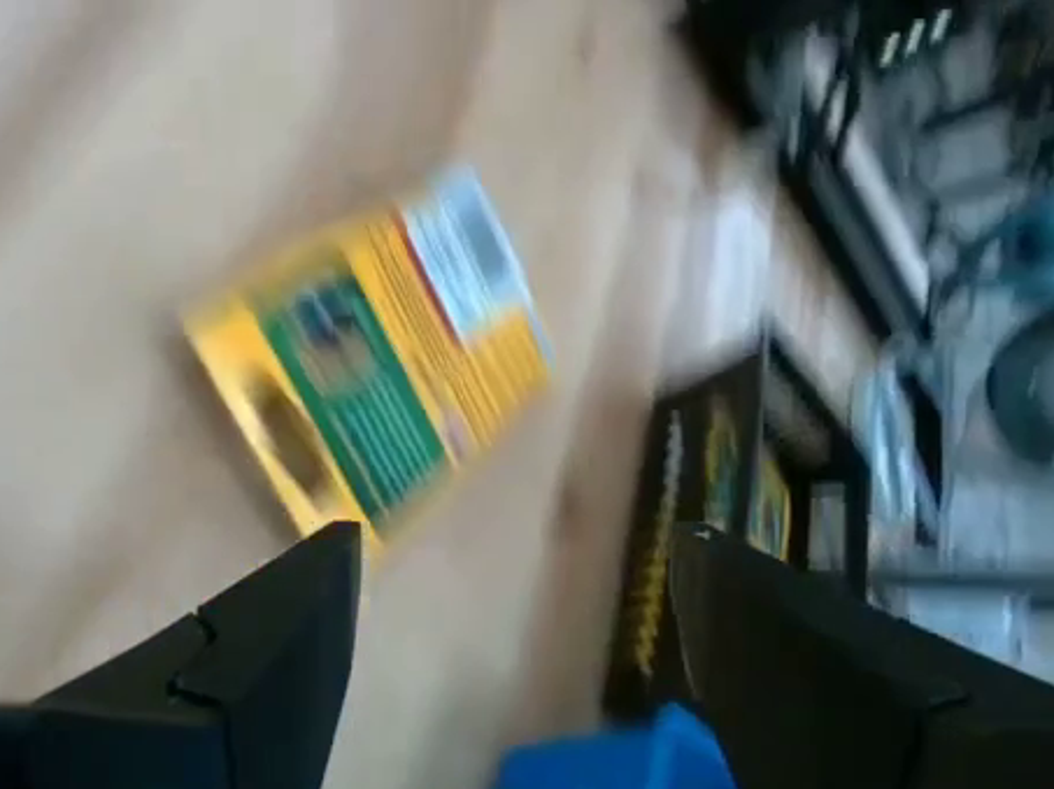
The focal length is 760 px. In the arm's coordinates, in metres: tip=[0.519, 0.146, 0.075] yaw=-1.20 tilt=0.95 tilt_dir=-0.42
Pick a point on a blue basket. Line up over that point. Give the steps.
Blue basket: pixel (617, 783)
Going straight down, the gripper lands at: (226, 572)
Gap right in the picture ≈ 0.082 m
Gap up in the picture ≈ -0.048 m
Picture right, in the arm's axes = (cos(yaw), sin(yaw)) = (cos(-1.20), sin(-1.20)) = (0.362, -0.932)
Picture up, in the arm's axes = (-sin(yaw), cos(yaw)) = (0.932, 0.362)
Move = gap right · picture right + gap up · picture up = 0.082 · (0.362, -0.932) + (-0.048) · (0.932, 0.362) = (-0.015, -0.094) m
Goal = tip + move = (0.519, 0.146) + (-0.015, -0.094) = (0.504, 0.052) m
Length of the move = √((-0.015)² + (-0.094)²) = 0.095 m
Lined up before the move (within 0.02 m)? 0.095 ≥ 0.02, so no
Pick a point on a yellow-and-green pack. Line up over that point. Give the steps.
Yellow-and-green pack: pixel (375, 345)
Going straight down, the gripper lands at: (226, 572)
Gap right in the picture ≈ 0.033 m
Gap up in the picture ≈ 0.060 m
Picture right, in the arm's axes = (cos(yaw), sin(yaw)) = (cos(-1.20), sin(-1.20)) = (0.362, -0.932)
Picture up, in the arm's axes = (-sin(yaw), cos(yaw)) = (0.932, 0.362)
Move = gap right · picture right + gap up · picture up = 0.033 · (0.362, -0.932) + 0.060 · (0.932, 0.362) = (0.068, -0.009) m
Goal = tip + move = (0.519, 0.146) + (0.068, -0.009) = (0.587, 0.137) m
Length of the move = √(0.068² + (-0.009)²) = 0.069 m
Lined up before the move (within 0.02 m)? 0.069 ≥ 0.02, so no
